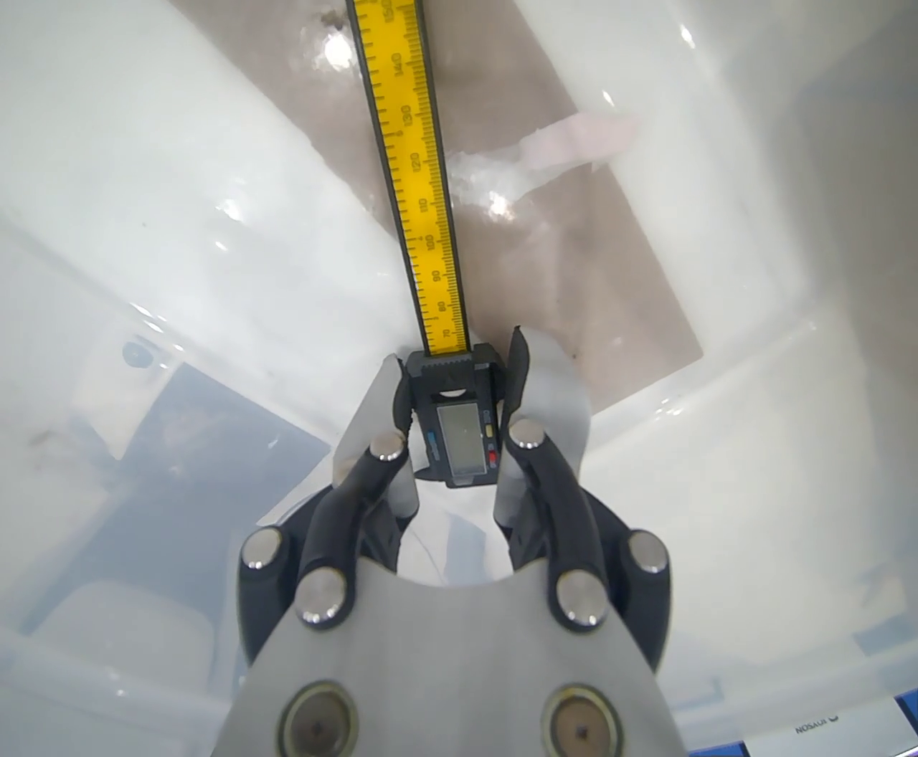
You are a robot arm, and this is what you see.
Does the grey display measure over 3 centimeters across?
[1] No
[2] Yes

[1] No

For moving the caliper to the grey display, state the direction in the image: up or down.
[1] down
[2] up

[1] down

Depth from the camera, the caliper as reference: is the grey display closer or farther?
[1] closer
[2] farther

[2] farther

